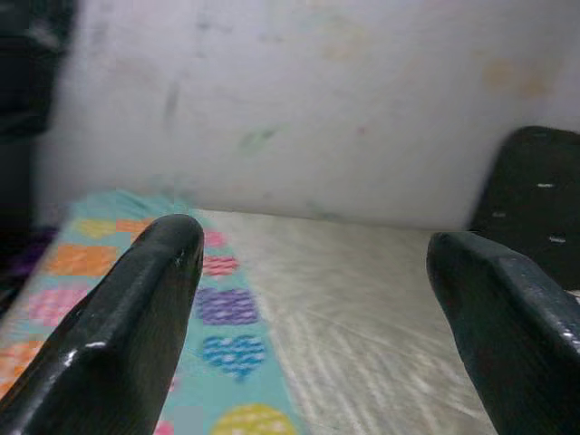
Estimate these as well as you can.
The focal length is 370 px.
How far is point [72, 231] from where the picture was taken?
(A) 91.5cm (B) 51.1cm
(A) 91.5cm

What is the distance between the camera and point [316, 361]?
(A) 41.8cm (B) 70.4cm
(B) 70.4cm

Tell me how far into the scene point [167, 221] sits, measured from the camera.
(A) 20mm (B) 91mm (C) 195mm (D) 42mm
(B) 91mm

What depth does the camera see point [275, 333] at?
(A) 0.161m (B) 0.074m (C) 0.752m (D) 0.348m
(C) 0.752m

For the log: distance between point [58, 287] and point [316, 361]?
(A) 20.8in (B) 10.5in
(A) 20.8in

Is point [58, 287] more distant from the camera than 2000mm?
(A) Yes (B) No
(B) No

